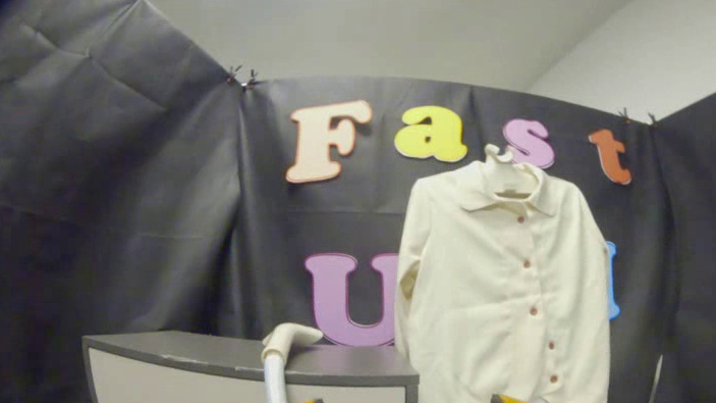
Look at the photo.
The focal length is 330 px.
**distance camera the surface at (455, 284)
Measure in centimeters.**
Estimated at 56.2 centimeters.

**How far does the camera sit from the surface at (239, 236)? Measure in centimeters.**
Approximately 93.1 centimeters.

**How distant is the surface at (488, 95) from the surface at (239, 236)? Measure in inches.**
About 42.0 inches, straight-line.

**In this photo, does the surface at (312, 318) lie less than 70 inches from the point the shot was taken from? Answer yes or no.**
yes

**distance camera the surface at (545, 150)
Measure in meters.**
Approximately 1.065 meters.

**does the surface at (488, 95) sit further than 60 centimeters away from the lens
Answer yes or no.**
yes

